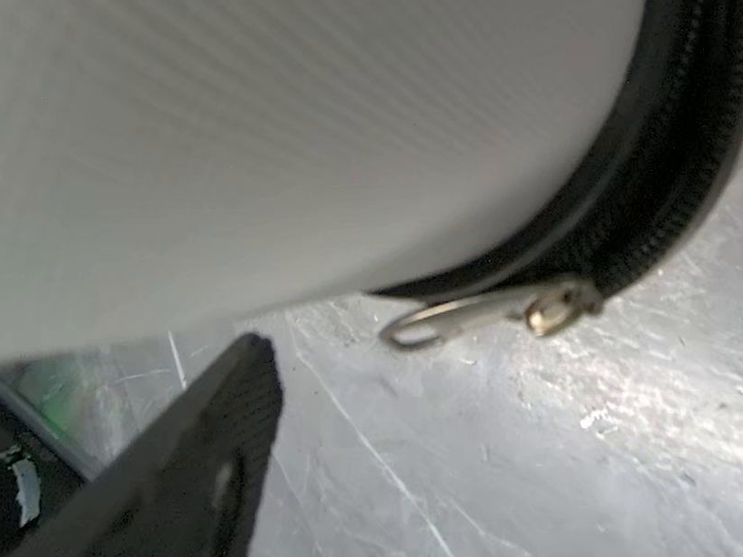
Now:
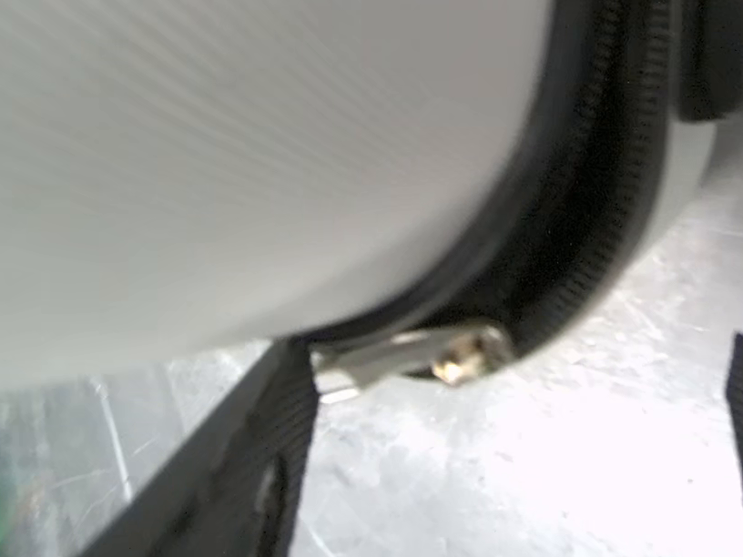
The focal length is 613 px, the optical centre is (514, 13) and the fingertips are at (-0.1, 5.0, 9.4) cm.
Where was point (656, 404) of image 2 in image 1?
[692, 335]
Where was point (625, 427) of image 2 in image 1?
[661, 354]
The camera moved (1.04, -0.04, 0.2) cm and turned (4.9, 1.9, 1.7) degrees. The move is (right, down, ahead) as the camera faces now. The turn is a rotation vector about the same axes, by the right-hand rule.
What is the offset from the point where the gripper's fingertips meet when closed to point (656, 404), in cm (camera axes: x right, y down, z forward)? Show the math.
Same point in image 1: (692, 335)
Lens distortion: small
With the camera's turn undone = (692, 335) rotated by (-4.9, -1.9, -1.7) degrees = (689, 396)
Disparity in x = 689 − 656 = 33 px
Pixels from centre = 689 − 514 = 175 px
Depth = (focal length × move right − pixels from centre × move ahead) ÷ disparity = (613 × 1.04 − 175 × 0.2) ÷ 33 = (637.52 − 35) ÷ 33 = 602.52 ÷ 33 = 18.3 cm
Right of the camera ≈ 4.2 cm
Down from the camera ≈ 11.0 cm
From the fingertips = (right, down, depth) − fingertips = (4.2, 11.0, 18.3) − (-0.1, 5.0, 9.4) = (4.3, 6.0, 8.9) cm
Between the fingers? no
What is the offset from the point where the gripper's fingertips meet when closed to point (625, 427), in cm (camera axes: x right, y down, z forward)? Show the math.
Same point in image 1: (661, 354)
Lens distortion: small
With the camera's turn undone = (661, 354) rotated by (-4.9, -1.9, -1.7) degrees = (658, 419)
Disparity in x = 658 − 625 = 33 px
Pixels from centre = 658 − 514 = 144 px
Depth = (focal length × move right − pixels from centre × move ahead) ÷ disparity = (613 × 1.04 − 144 × 0.2) ÷ 33 = (637.52 − 28.8) ÷ 33 = 608.72 ÷ 33 = 18.4 cm
Right of the camera ≈ 3.3 cm
Down from the camera ≈ 11.7 cm
From the fingertips = (right, down, depth) − fingertips = (3.3, 11.7, 18.4) − (-0.1, 5.0, 9.4) = (3.4, 6.7, 9.0) cm
Between the fingers? no
